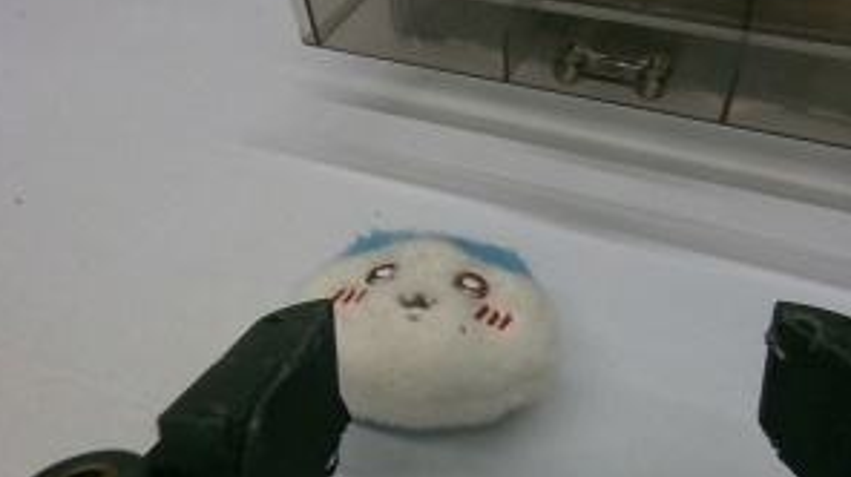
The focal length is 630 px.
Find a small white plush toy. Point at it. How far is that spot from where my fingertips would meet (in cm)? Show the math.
Where the fingertips would meet: at (545, 334), depth ≈ 11.2 cm
Small white plush toy: at (449, 354), depth ≈ 13.2 cm
Ahead = object depth − fingertip depth = 13.2 − 11.2 = 2.0 cm
Right of the fingertips ≈ -1.9 cm
Down from the fingertips ≈ 0.5 cm
Distance = √(ahead² + right² + down²) = √(2.0² + (-1.9)² + 0.5²) = 2.8 cm
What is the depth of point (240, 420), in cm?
6.4
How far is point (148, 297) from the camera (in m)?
0.184
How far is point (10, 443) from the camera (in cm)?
15.0
